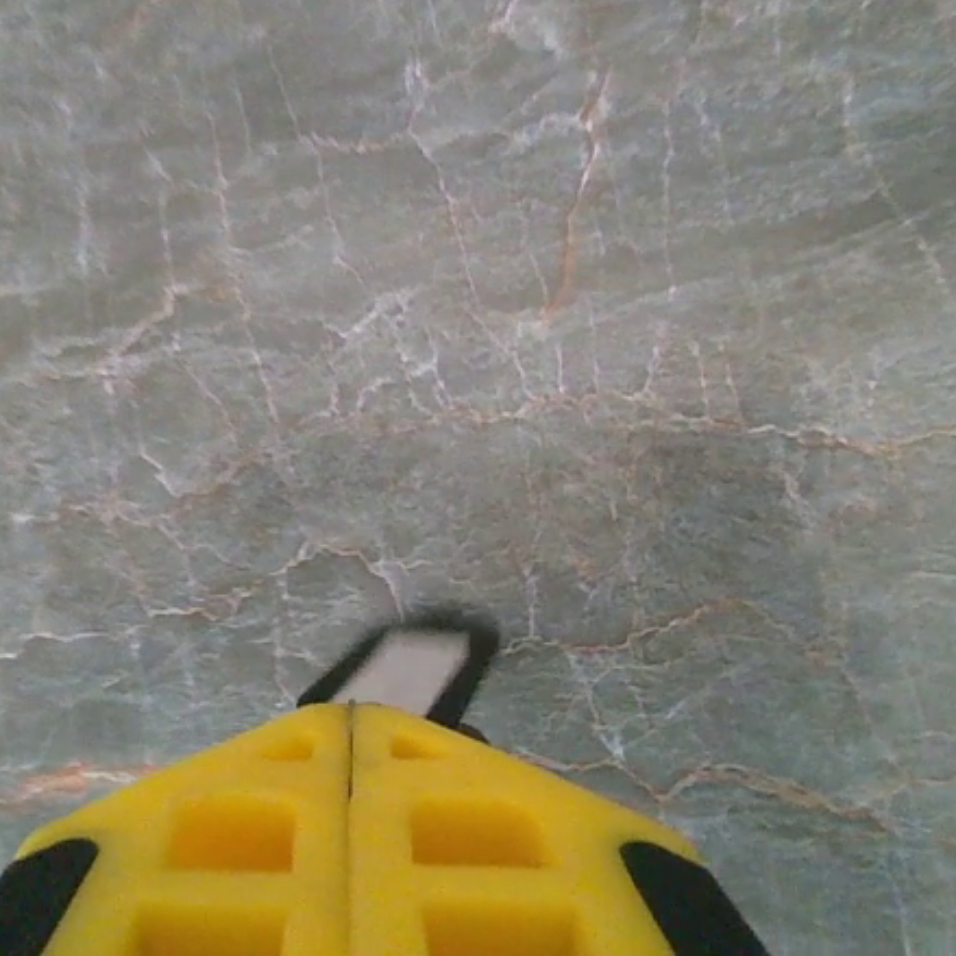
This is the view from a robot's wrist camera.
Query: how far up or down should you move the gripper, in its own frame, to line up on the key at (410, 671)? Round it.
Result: 1 inch down
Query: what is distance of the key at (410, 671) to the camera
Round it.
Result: ~6 inches
